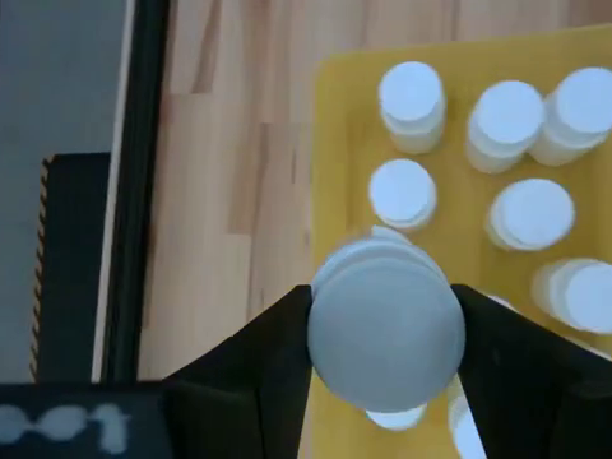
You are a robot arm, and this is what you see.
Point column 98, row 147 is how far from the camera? 143.4 cm or so.
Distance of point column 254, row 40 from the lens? Looks like 34.5 cm.
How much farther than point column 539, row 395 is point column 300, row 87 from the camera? Around 26.9 cm, I think.
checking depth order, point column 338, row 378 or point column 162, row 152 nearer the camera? Point column 338, row 378 is nearer the lens.
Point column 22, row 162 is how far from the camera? Looks like 153.1 cm.
